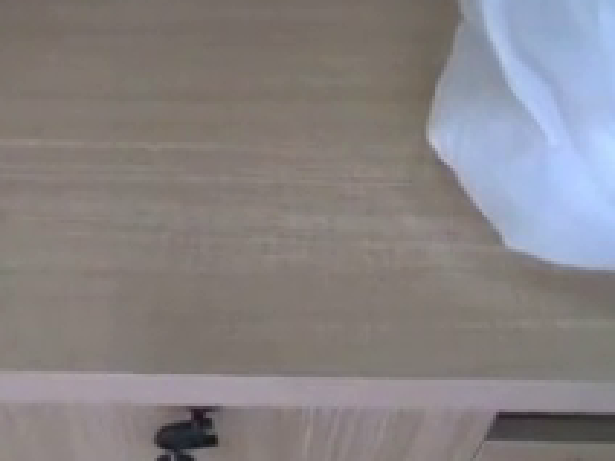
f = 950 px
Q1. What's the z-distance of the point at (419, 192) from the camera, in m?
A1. 0.475 m

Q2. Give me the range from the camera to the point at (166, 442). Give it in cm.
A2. 43.8 cm

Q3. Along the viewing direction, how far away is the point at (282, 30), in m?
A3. 0.537 m

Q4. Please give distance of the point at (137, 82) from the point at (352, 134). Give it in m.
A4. 0.115 m

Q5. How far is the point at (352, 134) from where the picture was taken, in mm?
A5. 495 mm

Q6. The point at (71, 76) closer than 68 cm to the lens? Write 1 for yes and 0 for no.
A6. 1

